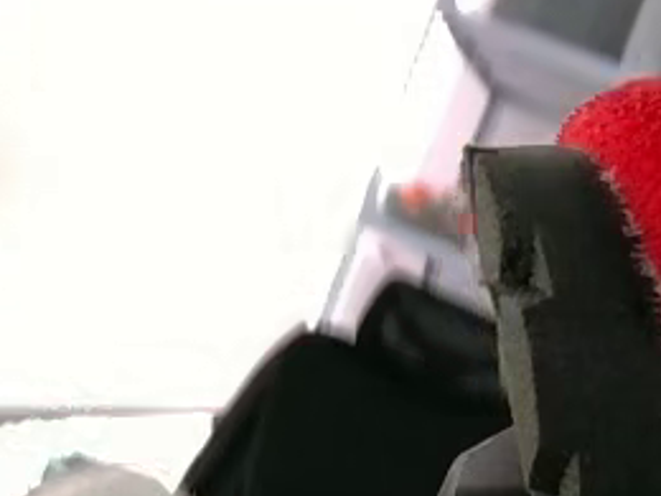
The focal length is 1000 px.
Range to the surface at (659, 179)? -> 7 cm
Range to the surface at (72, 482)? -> 27 cm
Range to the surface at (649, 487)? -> 6 cm
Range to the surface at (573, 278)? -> 7 cm
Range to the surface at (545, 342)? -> 6 cm
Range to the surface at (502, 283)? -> 7 cm
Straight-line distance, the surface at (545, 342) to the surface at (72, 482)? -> 23 cm
